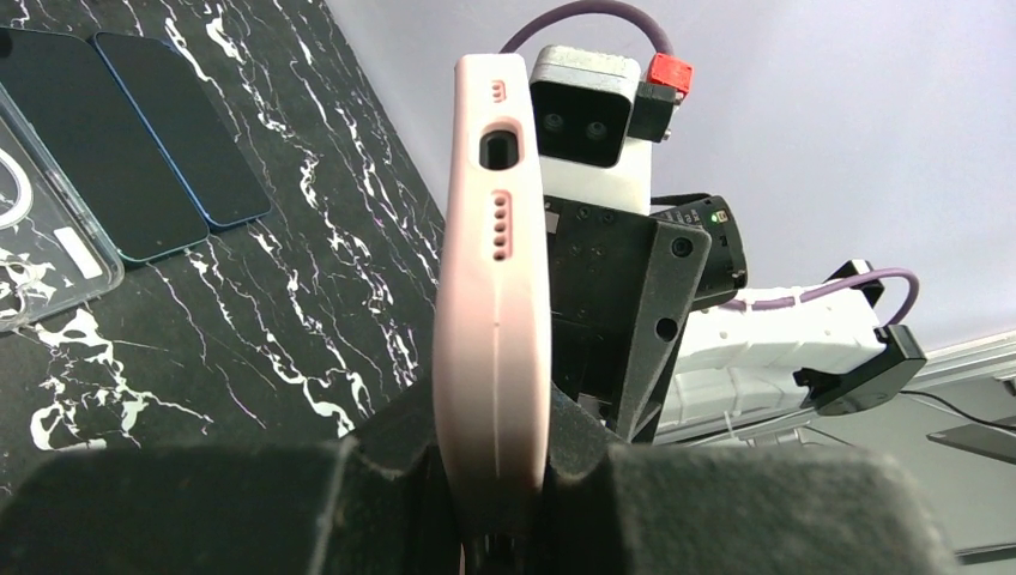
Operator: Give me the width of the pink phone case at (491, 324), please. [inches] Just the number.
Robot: 0.6
